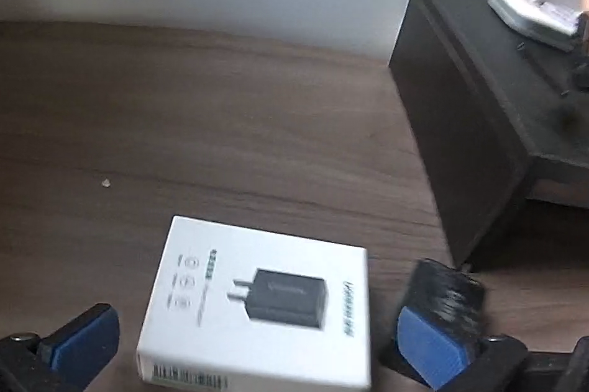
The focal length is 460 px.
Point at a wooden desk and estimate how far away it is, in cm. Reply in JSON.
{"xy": [138, 126], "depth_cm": 25.0}
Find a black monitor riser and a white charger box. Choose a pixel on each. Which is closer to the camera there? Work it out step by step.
Black monitor riser: pixel (481, 115), depth ≈ 19.5 cm
White charger box: pixel (258, 313), depth ≈ 15.2 cm
Comparison: 15.2 < 19.5
Answer: white charger box
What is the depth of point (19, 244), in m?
0.186
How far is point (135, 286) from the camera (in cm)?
18.2
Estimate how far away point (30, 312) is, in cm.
16.5
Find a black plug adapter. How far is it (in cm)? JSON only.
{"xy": [448, 291], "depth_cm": 17.4}
